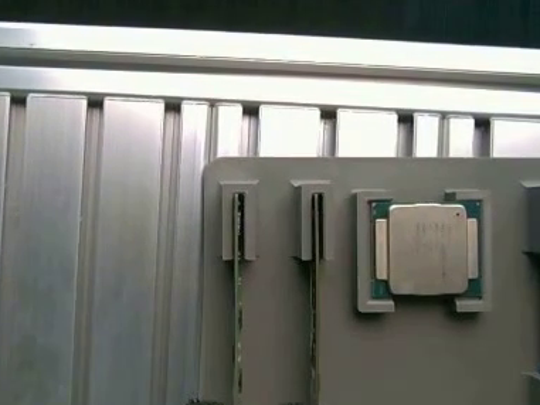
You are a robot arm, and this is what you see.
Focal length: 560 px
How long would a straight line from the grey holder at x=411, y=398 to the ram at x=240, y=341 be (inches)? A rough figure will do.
4

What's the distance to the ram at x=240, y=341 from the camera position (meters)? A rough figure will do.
0.26

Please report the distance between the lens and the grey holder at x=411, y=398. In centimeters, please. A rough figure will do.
28

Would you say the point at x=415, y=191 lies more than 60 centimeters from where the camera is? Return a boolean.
false

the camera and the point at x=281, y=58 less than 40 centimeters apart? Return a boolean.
true

